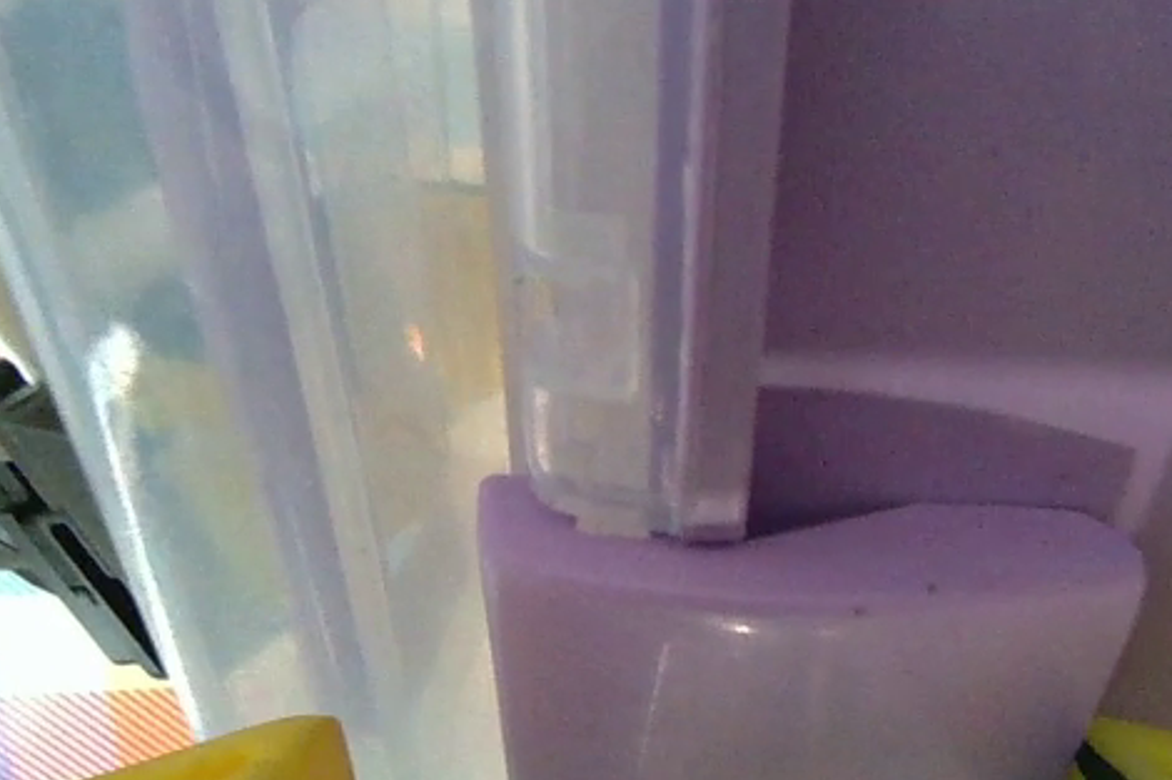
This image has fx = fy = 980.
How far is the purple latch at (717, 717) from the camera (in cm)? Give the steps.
Real size ≈ 4.7 cm
Edges: (500, 705), (1080, 739)
Apparent size = √((1080 − 500)² + (739 − 705)²) = 581 px
Distance = focal length × real size ÷ apparent size = 980 × 4.7 ÷ 581 = 7.9 cm
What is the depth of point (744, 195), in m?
0.063
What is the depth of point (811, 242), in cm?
6.9
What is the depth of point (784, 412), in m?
0.076
